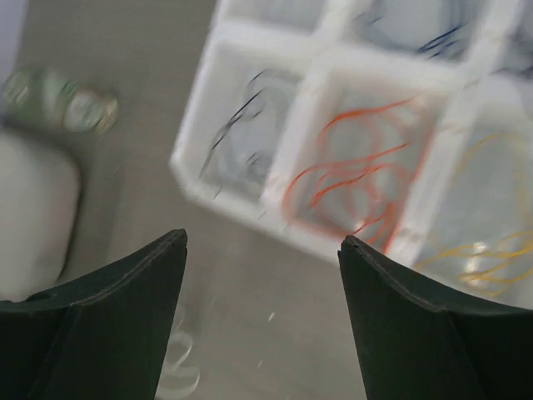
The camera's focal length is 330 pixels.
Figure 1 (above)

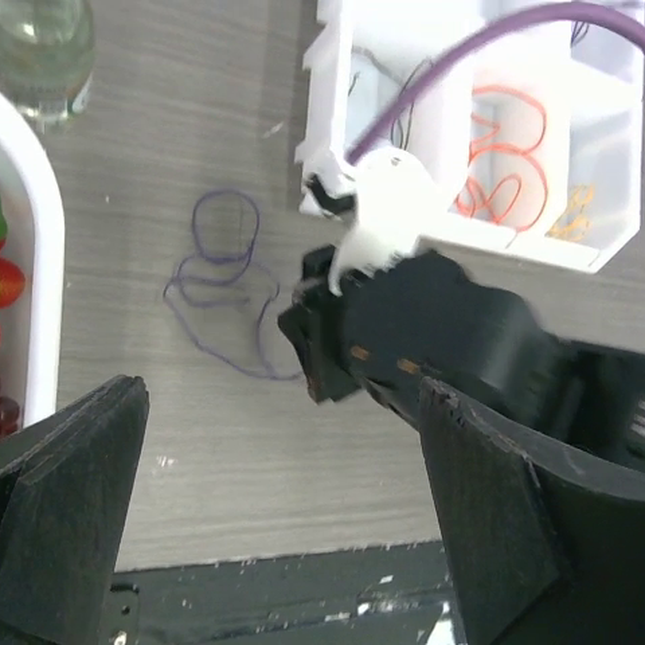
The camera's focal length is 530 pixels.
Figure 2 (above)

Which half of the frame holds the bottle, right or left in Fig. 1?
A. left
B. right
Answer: A.
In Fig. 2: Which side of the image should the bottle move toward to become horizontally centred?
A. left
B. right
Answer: B.
